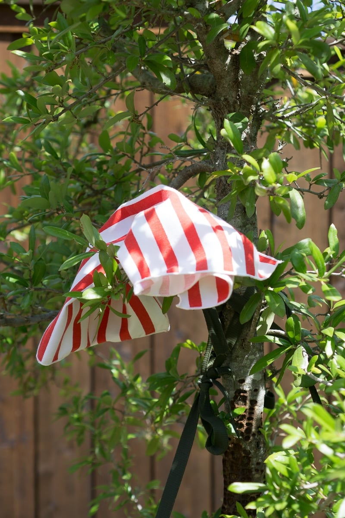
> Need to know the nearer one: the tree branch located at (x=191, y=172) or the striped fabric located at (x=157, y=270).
the striped fabric
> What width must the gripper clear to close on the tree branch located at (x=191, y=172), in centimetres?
around 2.0 centimetres
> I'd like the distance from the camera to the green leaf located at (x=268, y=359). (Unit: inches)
around 44.9 inches
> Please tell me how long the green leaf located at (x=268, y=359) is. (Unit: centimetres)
around 7.5 centimetres
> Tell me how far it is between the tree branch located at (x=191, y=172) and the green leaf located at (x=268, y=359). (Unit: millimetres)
around 405 millimetres
